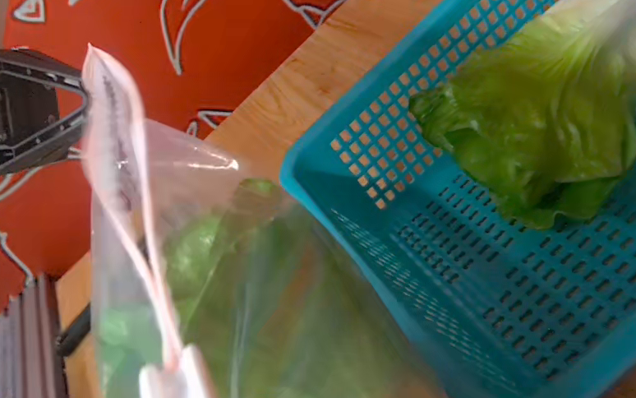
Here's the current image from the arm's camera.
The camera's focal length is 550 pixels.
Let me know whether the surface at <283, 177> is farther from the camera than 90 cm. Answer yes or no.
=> no
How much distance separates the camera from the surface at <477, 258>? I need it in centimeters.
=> 44.4 cm
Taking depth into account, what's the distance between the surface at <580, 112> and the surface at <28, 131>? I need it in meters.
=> 0.347 m
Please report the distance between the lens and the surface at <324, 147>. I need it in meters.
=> 0.458 m
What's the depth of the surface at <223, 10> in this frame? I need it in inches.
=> 28.6 in
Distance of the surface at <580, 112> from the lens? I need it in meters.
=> 0.381 m
